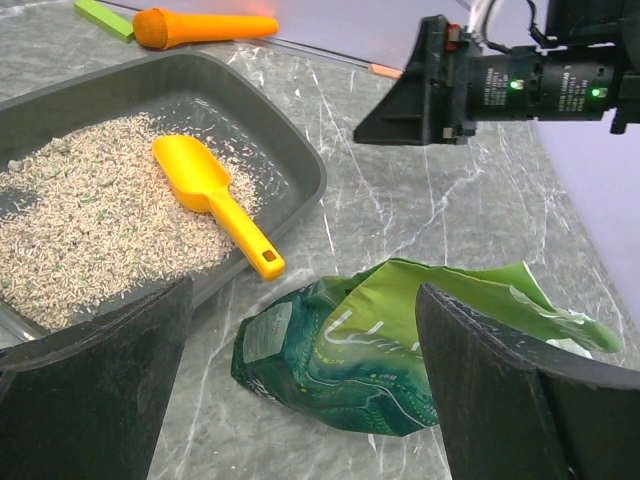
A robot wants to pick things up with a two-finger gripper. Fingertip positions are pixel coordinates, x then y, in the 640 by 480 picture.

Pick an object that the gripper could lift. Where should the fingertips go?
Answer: [[188, 219], [246, 200]]

